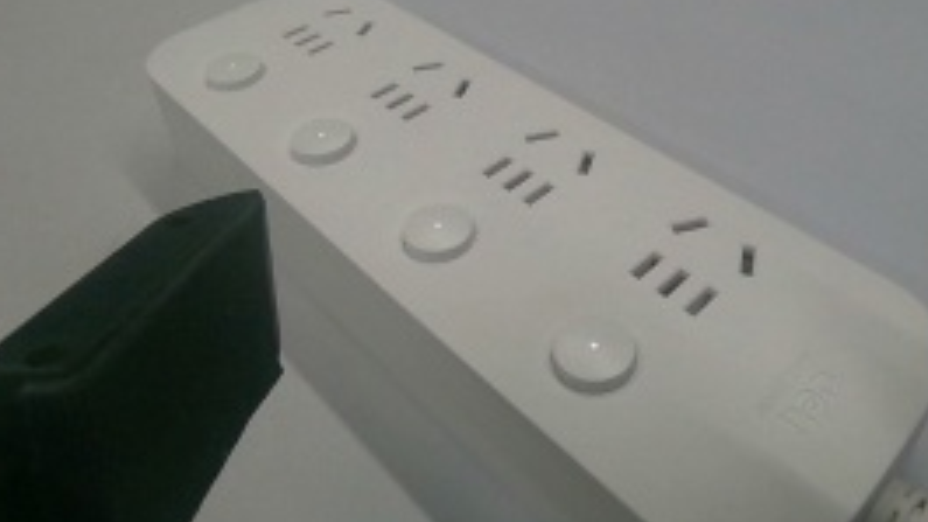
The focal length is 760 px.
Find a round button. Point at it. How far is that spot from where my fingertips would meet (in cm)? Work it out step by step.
Where the fingertips would meet: at (583, 233), depth ~ 11.2 cm
Round button: at (593, 355), depth ~ 13.0 cm
Forward = object depth - fingertip depth = 13.0 - 11.2 = 1.8 cm
Right of the fingertips ~ 0.3 cm
Down from the fingertips ~ 2.2 cm
Total distance = sqrt(forward**2 + right**2 + down**2) = sqrt(1.8**2 + 0.3**2 + 2.2**2) = 2.9 cm
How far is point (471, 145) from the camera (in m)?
0.174
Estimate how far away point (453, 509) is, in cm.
14.4
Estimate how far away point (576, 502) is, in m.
0.124
